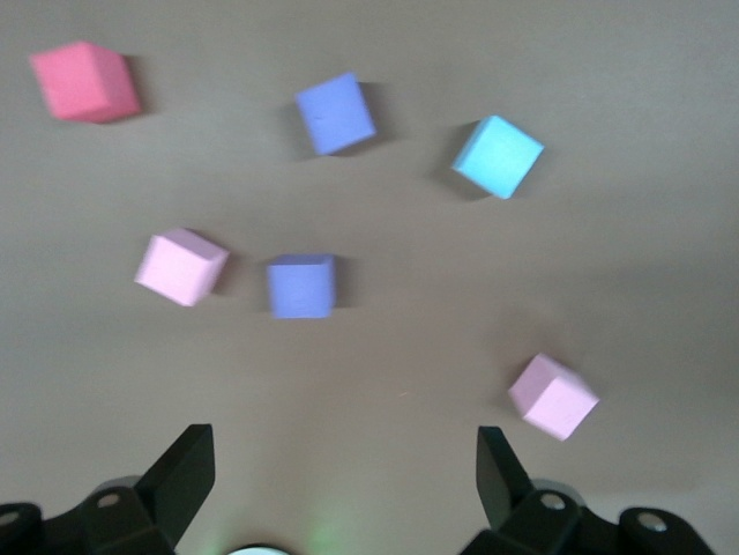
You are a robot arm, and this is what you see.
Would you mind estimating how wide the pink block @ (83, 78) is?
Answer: 8.3cm
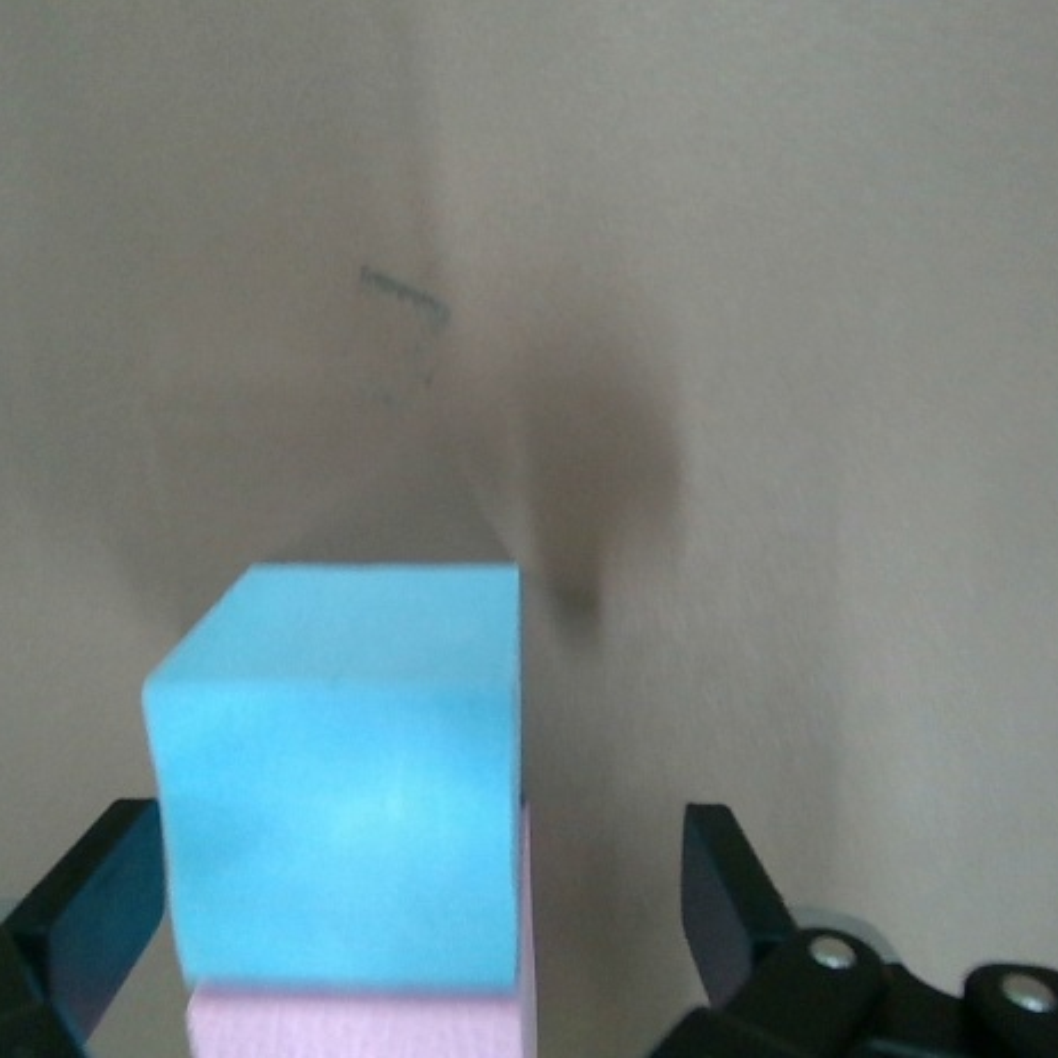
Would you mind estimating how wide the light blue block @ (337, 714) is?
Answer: 5.8cm
